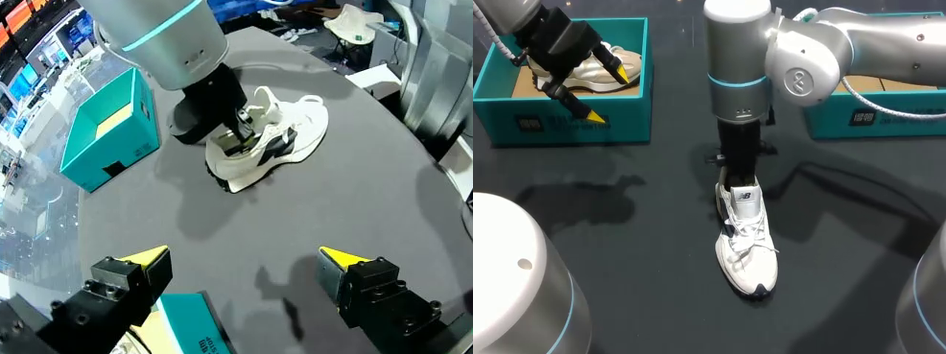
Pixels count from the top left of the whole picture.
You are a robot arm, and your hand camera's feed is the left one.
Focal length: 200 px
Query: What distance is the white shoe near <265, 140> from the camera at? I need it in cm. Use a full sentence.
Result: The white shoe near <265, 140> lies at roughly 35 centimeters from the camera.
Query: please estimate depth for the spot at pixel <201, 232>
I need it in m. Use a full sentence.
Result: The spot at pixel <201, 232> lies at roughly 0.39 meters from the camera.
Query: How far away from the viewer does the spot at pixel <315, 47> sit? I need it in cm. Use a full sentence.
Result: From where the picture was taken, the spot at pixel <315, 47> is about 200 centimeters away.
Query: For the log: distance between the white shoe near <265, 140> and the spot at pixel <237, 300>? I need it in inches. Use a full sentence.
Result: The segment joining the white shoe near <265, 140> and the spot at pixel <237, 300> has a length of 11 inches.
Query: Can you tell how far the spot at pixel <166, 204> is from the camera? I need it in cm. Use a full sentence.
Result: The spot at pixel <166, 204> is at a depth of 45 centimeters.
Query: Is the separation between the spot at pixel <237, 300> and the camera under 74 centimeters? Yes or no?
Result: Yes.
